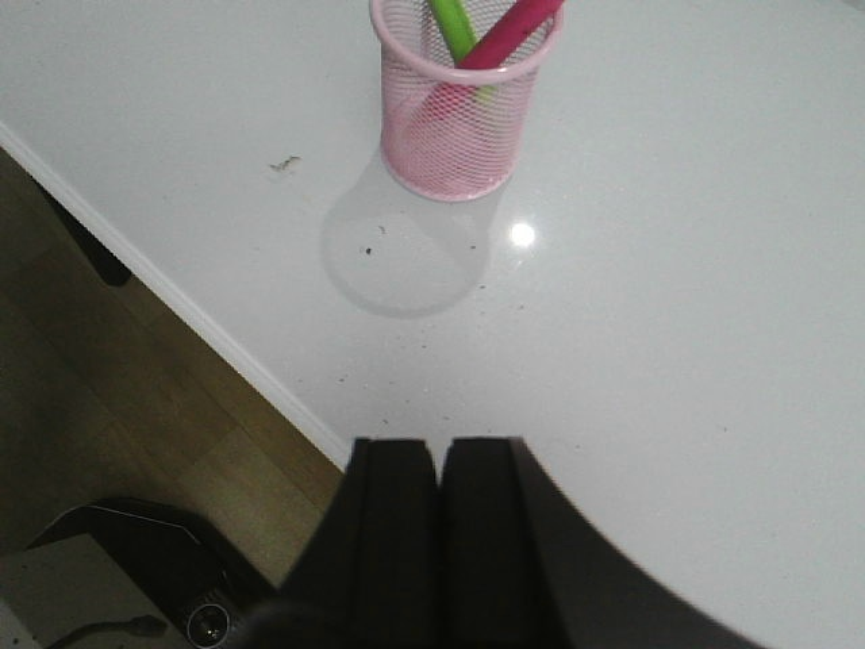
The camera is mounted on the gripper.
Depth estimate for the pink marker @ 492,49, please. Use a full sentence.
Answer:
The distance from the camera to the pink marker @ 492,49 is 32.1 centimetres.
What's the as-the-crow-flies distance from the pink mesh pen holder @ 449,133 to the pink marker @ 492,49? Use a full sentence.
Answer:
The Euclidean distance from the pink mesh pen holder @ 449,133 to the pink marker @ 492,49 measures 4.4 centimetres.
